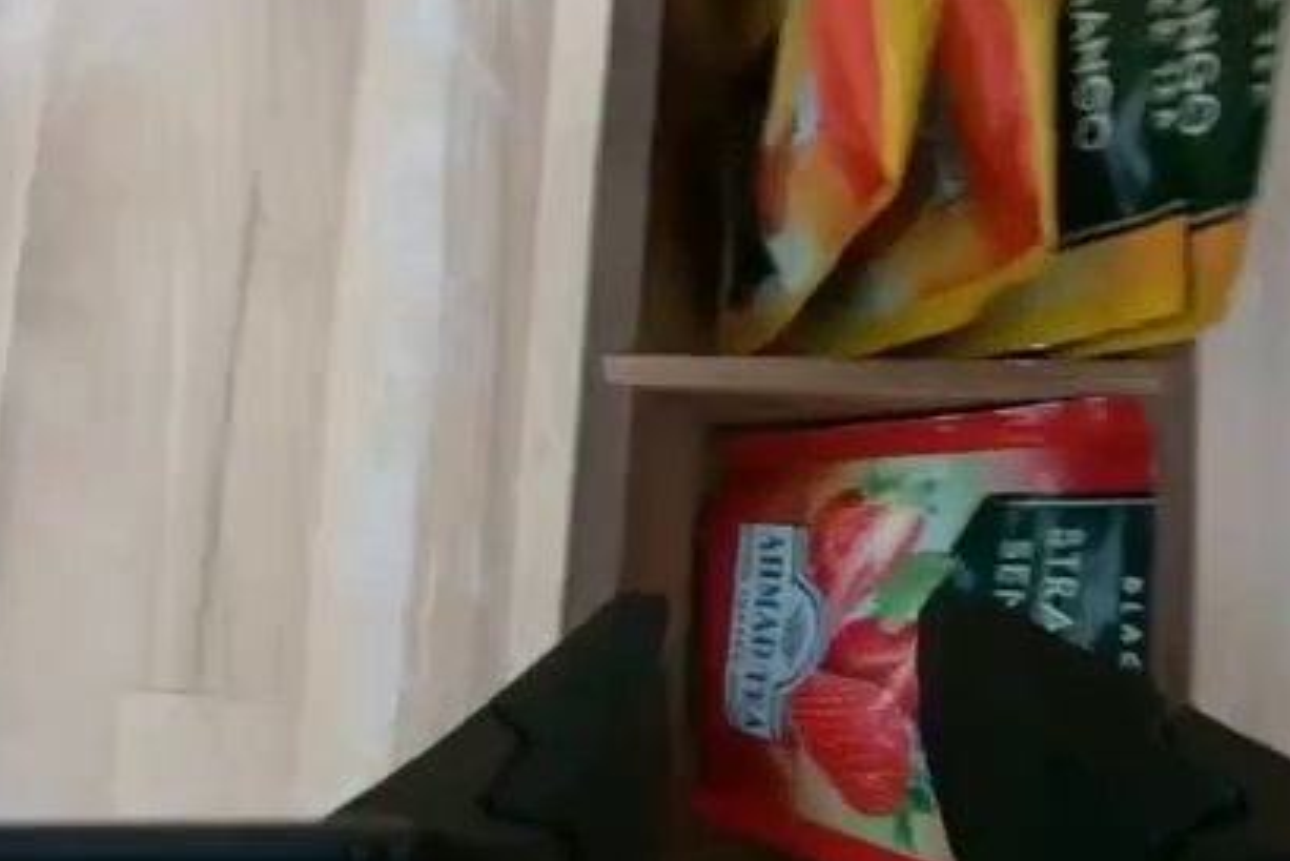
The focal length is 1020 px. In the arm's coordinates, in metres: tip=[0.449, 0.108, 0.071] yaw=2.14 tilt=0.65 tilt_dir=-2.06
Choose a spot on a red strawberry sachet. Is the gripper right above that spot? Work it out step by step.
Red strawberry sachet: pixel (988, 503)
Going straight down, the gripper lands at: (853, 615)
Offset right in the picture ≈ 0.019 m
Offset up in the picture ≈ 0.014 m
Picture right, in the arm's axes = (cos(yaw), sin(yaw)) = (cos(2.14), sin(2.14)) = (-0.539, 0.842)
Picture up, in the arm's axes = (-sin(yaw), cos(yaw)) = (-0.842, -0.539)
Move = offset right · picture right + offset up · picture up = 0.019 · (-0.539, 0.842) + 0.014 · (-0.842, -0.539) = (-0.022, 0.008) m
Goal = tip + move = (0.449, 0.108) + (-0.022, 0.008) = (0.427, 0.116) m
Length of the move = √((-0.022)² + 0.008²) = 0.023 m
Lined up (within 0.02 m)? 0.023 ≥ 0.02, so no
